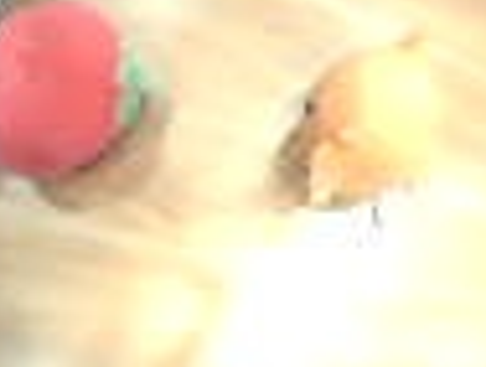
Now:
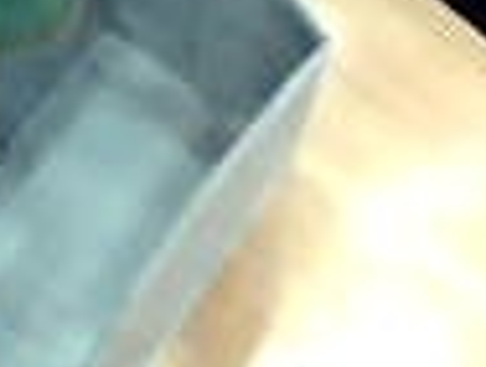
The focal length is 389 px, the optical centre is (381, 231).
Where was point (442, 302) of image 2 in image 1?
out of view
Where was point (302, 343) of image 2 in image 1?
hidden
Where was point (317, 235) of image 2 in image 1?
out of view
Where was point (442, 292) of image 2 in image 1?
out of view
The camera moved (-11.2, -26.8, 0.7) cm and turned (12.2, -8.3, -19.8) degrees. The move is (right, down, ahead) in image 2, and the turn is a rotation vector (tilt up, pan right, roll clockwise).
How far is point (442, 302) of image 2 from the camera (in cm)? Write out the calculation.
In image 1: out of view, so can't triangulate
Estimated depth ≈ 36.0 cm
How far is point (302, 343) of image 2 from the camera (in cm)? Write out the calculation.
In image 1: hidden, so can't triangulate
Estimated depth ≈ 31.4 cm
